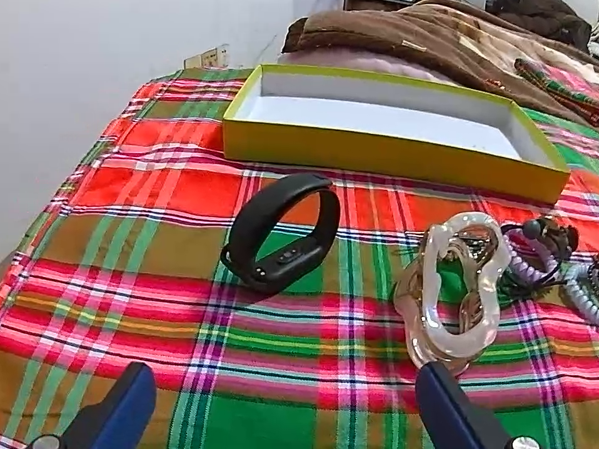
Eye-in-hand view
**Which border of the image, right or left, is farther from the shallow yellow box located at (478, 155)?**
left

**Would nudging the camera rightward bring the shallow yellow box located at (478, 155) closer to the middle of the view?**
yes

